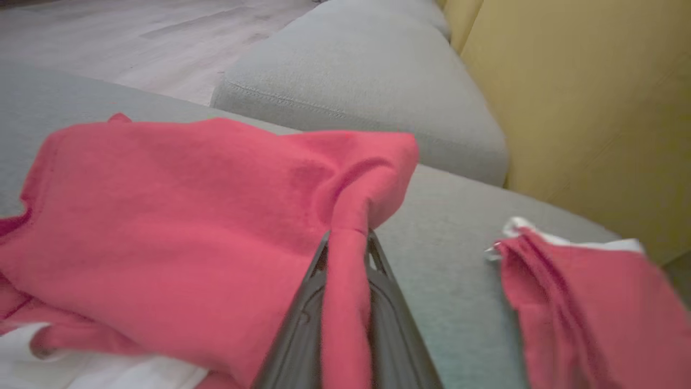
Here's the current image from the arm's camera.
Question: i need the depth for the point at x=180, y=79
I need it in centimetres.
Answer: 108.6

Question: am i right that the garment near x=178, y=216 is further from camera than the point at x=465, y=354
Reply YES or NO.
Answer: NO.

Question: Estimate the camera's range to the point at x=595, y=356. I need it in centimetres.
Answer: 12.6

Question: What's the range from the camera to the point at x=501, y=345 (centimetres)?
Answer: 15.7

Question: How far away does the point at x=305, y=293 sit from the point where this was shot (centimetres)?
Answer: 7.5

